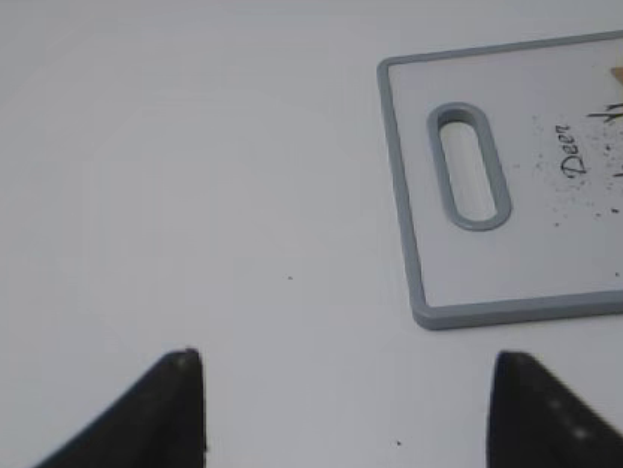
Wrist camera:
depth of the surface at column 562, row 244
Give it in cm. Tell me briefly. Somewhere near 41.1 cm.
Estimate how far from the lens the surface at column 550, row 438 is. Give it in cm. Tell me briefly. Roughly 9.0 cm from the viewpoint.
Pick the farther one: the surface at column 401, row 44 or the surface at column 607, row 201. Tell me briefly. The more distant is the surface at column 401, row 44.
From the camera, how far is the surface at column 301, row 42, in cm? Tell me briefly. 56.7 cm from the camera.
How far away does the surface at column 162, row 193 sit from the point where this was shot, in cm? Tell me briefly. That's 48.3 cm.
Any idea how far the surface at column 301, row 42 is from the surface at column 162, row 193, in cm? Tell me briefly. Around 17.4 cm, point to point.
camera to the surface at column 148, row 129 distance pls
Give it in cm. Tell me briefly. It's about 52.4 cm away.
